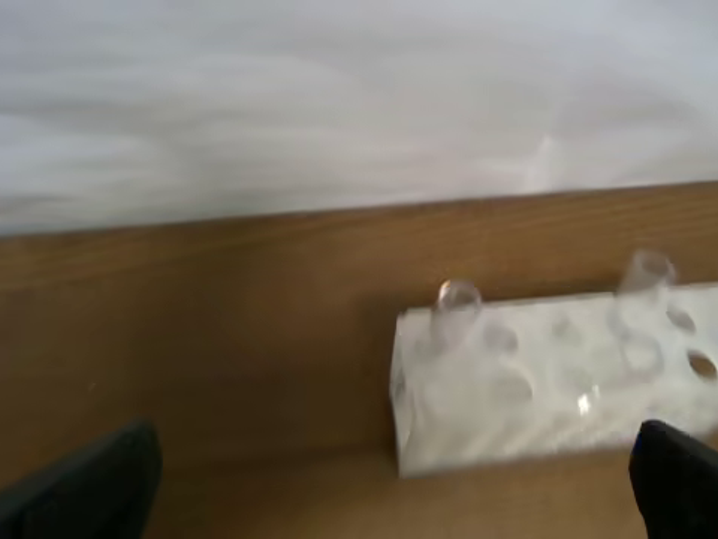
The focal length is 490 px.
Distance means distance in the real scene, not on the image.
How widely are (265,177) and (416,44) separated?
0.137 metres

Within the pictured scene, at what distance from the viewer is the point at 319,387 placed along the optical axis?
0.969 ft

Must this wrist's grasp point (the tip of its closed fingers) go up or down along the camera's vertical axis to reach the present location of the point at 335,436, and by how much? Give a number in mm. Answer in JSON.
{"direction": "down", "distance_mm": 60}

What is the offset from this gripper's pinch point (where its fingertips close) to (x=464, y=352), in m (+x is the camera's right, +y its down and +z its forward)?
(0.040, 0.001, 0.114)

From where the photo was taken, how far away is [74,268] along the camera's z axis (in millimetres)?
344

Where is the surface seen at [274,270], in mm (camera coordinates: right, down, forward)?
(-58, 1, 342)

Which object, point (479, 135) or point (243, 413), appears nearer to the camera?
point (243, 413)

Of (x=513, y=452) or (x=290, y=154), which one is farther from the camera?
(x=290, y=154)

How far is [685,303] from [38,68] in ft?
1.128

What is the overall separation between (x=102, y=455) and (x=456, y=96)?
0.274m

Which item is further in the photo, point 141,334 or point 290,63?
point 141,334

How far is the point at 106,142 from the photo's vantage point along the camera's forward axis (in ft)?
0.998

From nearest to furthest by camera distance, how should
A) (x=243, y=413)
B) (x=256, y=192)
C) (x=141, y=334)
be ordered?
(x=243, y=413), (x=141, y=334), (x=256, y=192)

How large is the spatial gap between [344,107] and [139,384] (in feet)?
0.681

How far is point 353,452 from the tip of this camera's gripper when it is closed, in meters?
0.190

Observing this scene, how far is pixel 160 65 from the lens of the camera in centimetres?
26.3

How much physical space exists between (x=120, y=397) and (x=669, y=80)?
0.394 m

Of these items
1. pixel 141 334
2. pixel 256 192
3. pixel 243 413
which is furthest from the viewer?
pixel 256 192

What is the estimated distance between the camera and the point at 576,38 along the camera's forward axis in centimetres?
26.9

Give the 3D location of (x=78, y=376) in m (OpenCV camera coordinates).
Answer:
(-0.168, 0.064, 0.302)

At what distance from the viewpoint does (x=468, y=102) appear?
0.986 feet

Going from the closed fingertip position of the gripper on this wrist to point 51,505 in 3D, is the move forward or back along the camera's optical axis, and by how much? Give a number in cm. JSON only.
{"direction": "back", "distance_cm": 2.4}

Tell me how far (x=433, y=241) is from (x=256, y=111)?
14.9 centimetres

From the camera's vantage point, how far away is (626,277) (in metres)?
0.336

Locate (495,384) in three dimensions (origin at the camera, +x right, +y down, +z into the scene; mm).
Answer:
(59, 49, 203)

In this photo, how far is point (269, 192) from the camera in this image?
35.4 centimetres

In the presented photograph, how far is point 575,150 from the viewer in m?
0.344
